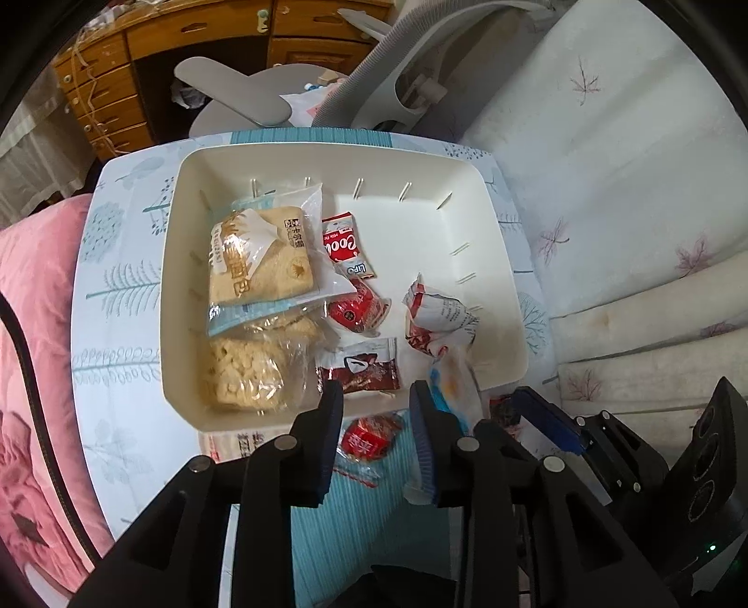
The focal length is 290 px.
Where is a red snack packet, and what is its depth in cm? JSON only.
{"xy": [359, 313], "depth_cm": 27.0}
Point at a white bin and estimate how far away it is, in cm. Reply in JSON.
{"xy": [453, 241], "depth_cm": 35.2}
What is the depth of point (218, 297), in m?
0.221
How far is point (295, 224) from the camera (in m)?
0.266
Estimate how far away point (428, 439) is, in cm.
8.4
